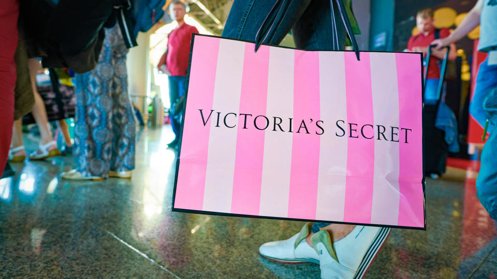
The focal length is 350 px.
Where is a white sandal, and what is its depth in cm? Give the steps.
Location: (78, 176)
Opposite edges: (60, 174), (103, 179)
Span in pixels = sqrt((103 - 60)^2 + (179 - 174)^2) = 43 px
True span ≈ 20.9 cm
Distance from the camera = focal length * true span / span in pixels = 350 * 20.9 / 43 = 170.1 cm
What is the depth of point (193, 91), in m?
0.71
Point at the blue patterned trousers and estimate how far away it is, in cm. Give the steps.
Location: (105, 113)
Opposite edges: (101, 175), (110, 29)
Span in pixels = sqrt((110 - 101)^2 + (175 - 29)^2) = 146 px
True span ≈ 71.0 cm
Distance from the camera = focal length * true span / span in pixels = 350 * 71.0 / 146 = 170.2 cm
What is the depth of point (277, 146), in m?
0.71
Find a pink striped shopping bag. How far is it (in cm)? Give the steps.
Location: (303, 135)
Opposite edges: (185, 123), (421, 148)
Span in pixels = sqrt((421 - 185)^2 + (148 - 123)^2) = 237 px
True span ≈ 47.9 cm
Distance from the camera = focal length * true span / span in pixels = 350 * 47.9 / 237 = 70.7 cm
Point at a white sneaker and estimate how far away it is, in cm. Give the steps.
Location: (291, 249)
Opposite edges: (259, 252), (311, 247)
Span in pixels = sqrt((311 - 259)^2 + (252 - 247)^2) = 52 px
True span ≈ 14.1 cm
Distance from the camera = focal length * true span / span in pixels = 350 * 14.1 / 52 = 94.9 cm
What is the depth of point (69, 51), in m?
1.12
